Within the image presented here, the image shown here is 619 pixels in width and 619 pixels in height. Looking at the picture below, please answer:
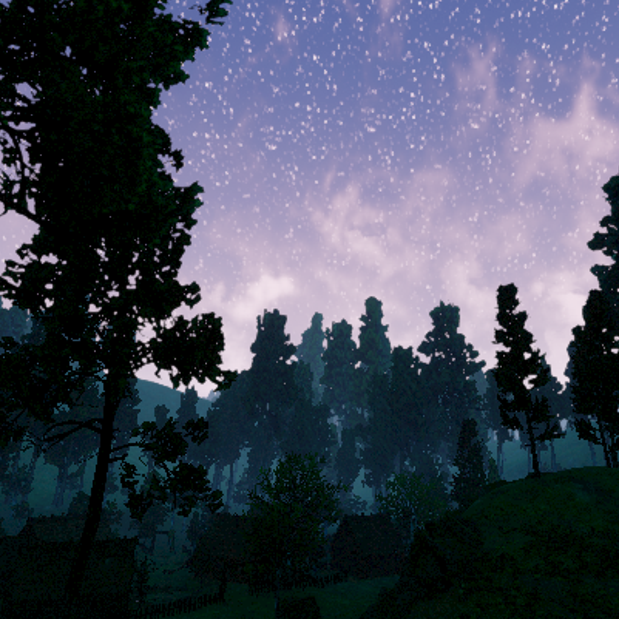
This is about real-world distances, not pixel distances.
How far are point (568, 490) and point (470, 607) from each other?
57.2ft

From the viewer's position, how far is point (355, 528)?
80.1 meters

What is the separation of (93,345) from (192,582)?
66.5 m

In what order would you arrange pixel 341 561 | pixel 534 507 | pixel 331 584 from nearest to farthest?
pixel 534 507, pixel 331 584, pixel 341 561

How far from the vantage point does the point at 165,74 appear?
1636 centimetres

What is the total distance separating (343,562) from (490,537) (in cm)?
5604

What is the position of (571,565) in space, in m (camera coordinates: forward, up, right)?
(24.30, -12.34, 12.90)

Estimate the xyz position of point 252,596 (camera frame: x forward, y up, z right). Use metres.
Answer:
(63.25, -33.78, -6.37)

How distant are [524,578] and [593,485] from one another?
16.9 metres

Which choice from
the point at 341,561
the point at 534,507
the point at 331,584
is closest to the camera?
the point at 534,507

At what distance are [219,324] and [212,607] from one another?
47.6m

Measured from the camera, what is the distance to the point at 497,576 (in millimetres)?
24856

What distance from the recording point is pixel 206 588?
74.6 metres

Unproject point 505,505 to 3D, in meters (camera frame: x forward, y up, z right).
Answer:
(35.42, -13.71, 14.09)

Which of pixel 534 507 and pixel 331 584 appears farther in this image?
pixel 331 584

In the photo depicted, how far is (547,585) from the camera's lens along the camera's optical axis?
915 inches

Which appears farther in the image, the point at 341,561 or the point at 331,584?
the point at 341,561

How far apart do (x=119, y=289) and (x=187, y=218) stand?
176 inches

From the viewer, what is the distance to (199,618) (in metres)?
55.2

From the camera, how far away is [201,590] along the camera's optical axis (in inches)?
2909

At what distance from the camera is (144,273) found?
24.2 m

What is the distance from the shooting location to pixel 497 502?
3639 centimetres
